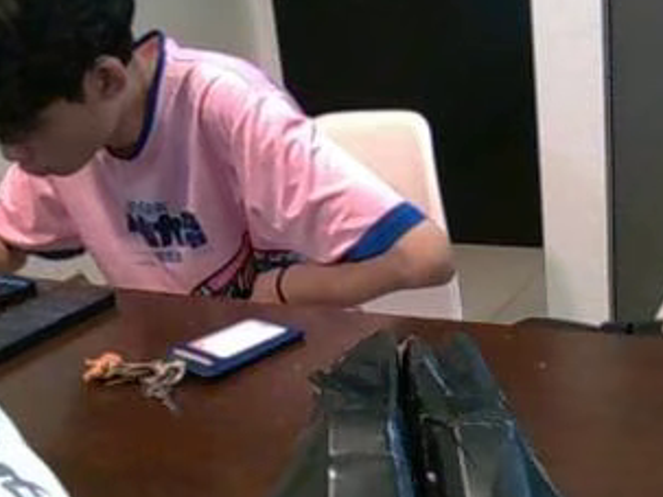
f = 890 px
| viewer distance to the surface at (357, 384) | 3.5 in |
| the surface at (156, 351) depth (from camera) | 28.8 in |
| viewer distance to the surface at (9, 449) | 14.1 in |
| depth reading for the surface at (31, 163) | 34.8 in |
